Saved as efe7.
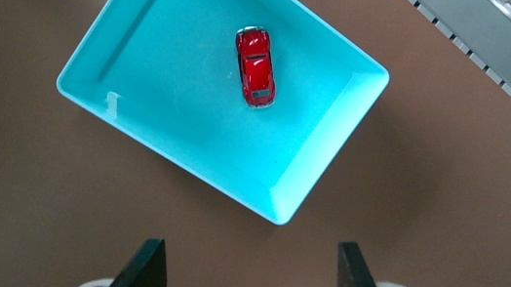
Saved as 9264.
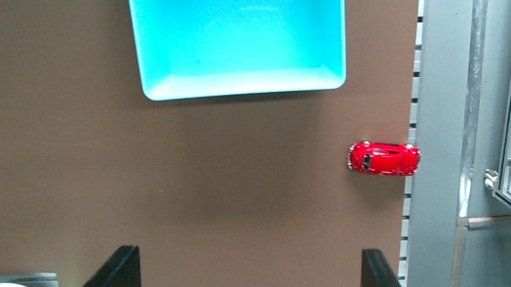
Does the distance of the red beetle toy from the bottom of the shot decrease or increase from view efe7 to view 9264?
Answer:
Decrease.
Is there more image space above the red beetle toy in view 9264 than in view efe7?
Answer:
Yes.
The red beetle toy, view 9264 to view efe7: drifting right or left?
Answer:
Left.
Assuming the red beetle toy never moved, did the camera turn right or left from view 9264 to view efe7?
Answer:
Right.
